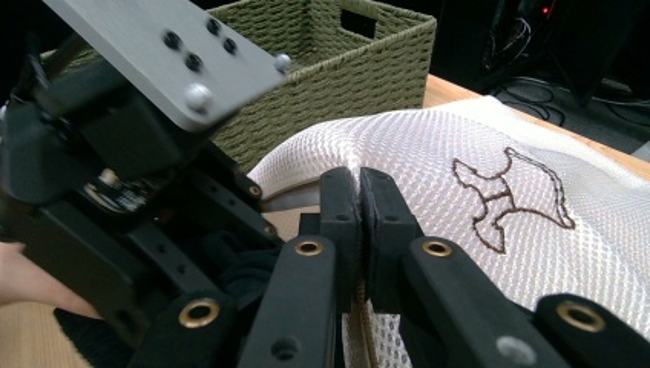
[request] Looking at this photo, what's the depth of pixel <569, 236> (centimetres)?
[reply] 18.2 cm.
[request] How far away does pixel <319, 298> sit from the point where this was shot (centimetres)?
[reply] 7.3 cm.
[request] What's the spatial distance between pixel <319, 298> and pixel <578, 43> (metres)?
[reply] 2.062 m.
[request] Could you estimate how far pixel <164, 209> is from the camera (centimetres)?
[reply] 13.8 cm.
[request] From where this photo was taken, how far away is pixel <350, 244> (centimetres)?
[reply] 10.1 cm.
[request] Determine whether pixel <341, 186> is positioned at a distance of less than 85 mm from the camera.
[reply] No.
